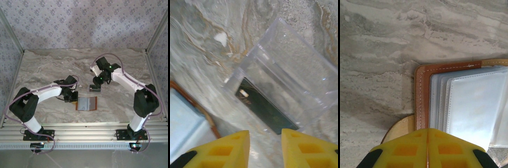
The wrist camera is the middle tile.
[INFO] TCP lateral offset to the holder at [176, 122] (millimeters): left 130
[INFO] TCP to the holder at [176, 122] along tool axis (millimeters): 87
